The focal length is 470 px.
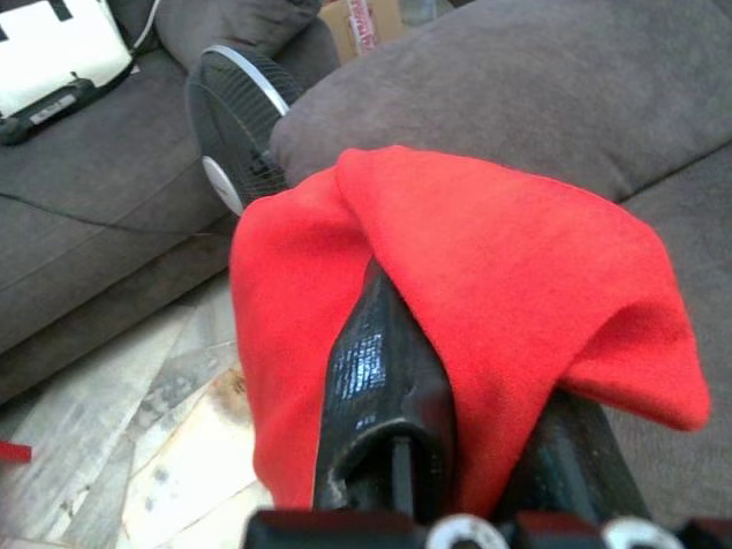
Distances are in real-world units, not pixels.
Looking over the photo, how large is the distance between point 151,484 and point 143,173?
57.5cm

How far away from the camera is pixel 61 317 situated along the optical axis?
0.93 metres

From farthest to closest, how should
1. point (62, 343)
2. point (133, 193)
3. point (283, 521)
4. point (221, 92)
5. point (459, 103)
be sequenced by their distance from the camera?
point (62, 343) > point (133, 193) > point (221, 92) > point (459, 103) > point (283, 521)

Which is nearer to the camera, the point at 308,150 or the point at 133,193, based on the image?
the point at 308,150

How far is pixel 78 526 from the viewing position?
85.9 centimetres

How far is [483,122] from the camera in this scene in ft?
1.28

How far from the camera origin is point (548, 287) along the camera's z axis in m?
0.06

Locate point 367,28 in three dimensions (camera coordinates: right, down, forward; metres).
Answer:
(0.002, -0.585, 1.096)

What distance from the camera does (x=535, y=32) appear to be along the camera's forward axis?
42.0cm

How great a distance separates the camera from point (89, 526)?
854mm

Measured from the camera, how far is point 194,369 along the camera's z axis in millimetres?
1010

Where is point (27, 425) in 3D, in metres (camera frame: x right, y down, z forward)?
(-0.759, 0.337, 1.043)

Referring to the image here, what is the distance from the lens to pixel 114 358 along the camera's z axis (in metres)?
1.09

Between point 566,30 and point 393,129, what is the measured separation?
0.19m

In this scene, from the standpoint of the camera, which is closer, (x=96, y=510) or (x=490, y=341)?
(x=490, y=341)

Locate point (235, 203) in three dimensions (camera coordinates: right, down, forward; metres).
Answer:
(-0.195, -0.106, 0.694)

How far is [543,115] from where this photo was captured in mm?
396

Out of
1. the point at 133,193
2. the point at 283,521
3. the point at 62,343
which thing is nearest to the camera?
the point at 283,521

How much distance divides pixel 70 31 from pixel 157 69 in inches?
7.09

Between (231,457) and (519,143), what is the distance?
0.76 metres

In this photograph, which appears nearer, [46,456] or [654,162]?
[654,162]

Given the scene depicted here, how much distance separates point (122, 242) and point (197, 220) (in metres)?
0.14

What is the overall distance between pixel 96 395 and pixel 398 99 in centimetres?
99.1
